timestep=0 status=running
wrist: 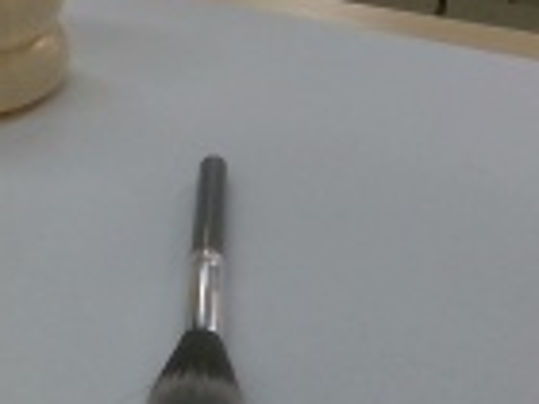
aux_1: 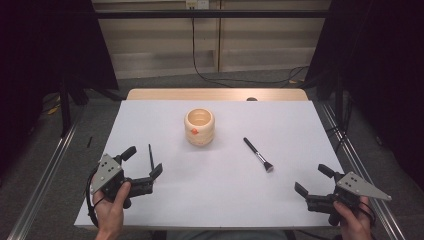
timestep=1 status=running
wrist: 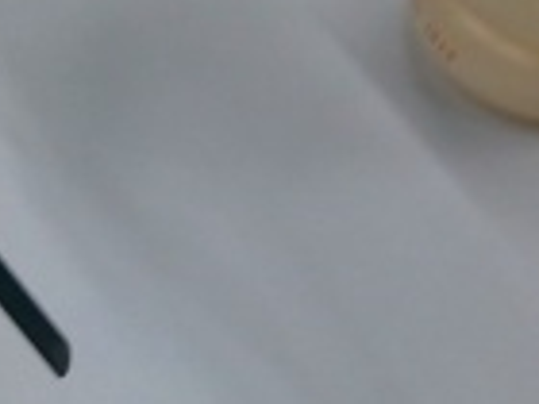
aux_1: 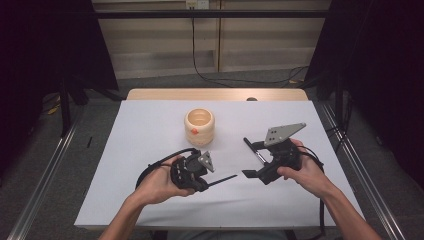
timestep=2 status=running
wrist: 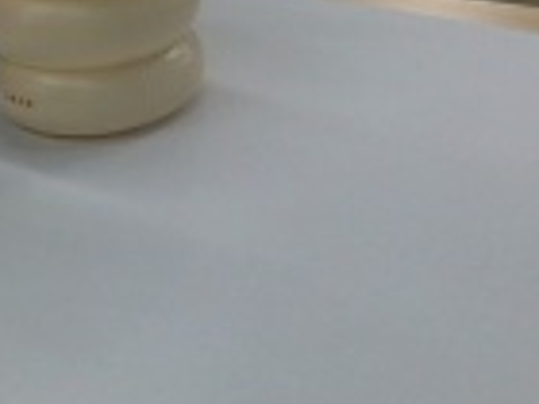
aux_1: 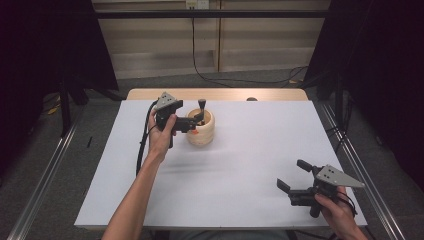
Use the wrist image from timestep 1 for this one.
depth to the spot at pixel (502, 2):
27.5 cm
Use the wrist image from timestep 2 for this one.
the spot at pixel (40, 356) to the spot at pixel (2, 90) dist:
16.5 cm
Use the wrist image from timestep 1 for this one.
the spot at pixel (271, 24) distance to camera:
33.5 cm
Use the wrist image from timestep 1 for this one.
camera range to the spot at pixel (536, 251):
27.9 cm
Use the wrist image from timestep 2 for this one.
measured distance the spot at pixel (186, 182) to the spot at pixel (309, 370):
11.9 cm
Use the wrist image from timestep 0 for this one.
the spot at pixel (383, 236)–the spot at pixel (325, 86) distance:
13.9 cm
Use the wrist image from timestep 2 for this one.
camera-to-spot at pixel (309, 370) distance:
23.8 cm
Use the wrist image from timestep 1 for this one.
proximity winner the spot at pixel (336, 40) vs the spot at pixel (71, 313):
The spot at pixel (71, 313)
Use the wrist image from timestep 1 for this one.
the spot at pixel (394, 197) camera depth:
28.9 cm
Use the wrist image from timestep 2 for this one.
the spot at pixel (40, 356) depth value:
24.5 cm
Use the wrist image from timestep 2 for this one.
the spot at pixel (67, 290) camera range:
27.4 cm
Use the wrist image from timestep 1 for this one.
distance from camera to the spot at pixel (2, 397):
23.9 cm
